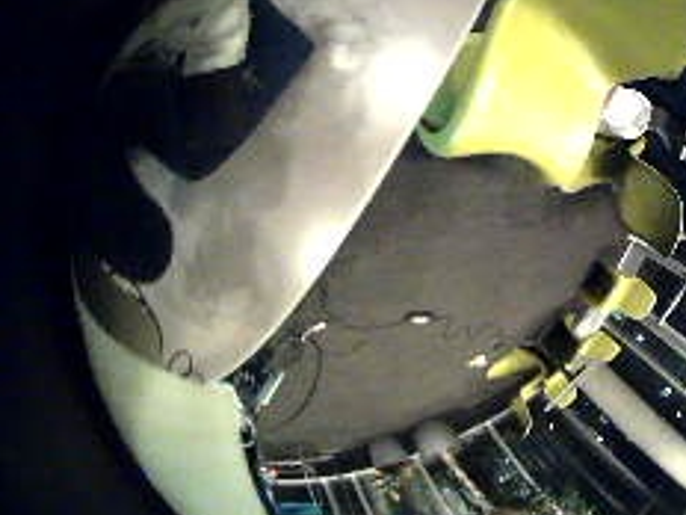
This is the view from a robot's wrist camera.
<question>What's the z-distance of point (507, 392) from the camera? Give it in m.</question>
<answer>2.49</answer>
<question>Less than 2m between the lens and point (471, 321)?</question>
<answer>yes</answer>
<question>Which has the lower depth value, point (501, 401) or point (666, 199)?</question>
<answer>point (666, 199)</answer>
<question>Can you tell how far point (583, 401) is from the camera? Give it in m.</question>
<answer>1.83</answer>
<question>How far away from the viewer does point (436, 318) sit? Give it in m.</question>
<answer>1.32</answer>
